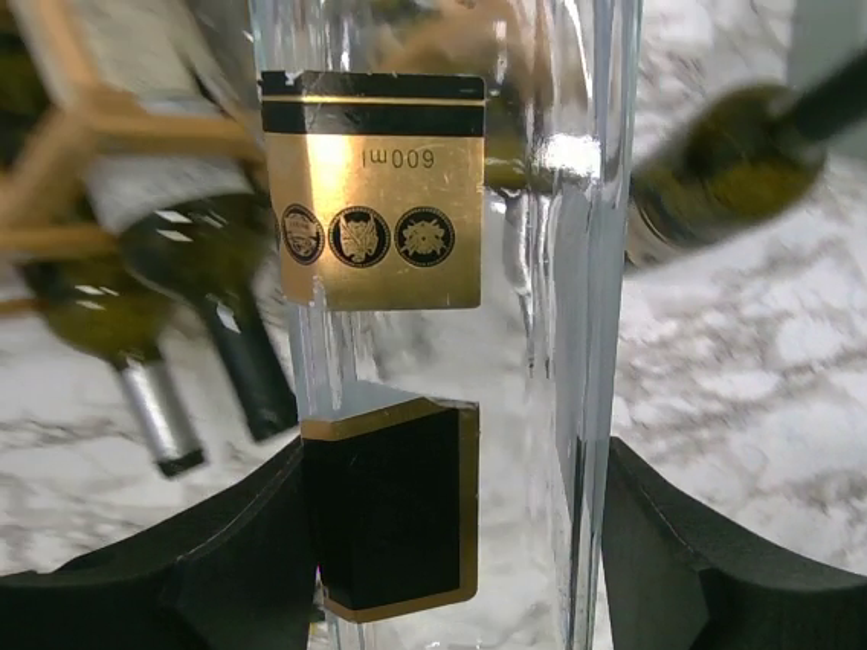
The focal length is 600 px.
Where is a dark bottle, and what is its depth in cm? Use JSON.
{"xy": [733, 153], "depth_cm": 28.8}
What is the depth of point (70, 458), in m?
0.43
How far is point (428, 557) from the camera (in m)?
0.12
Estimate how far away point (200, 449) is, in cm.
36.1
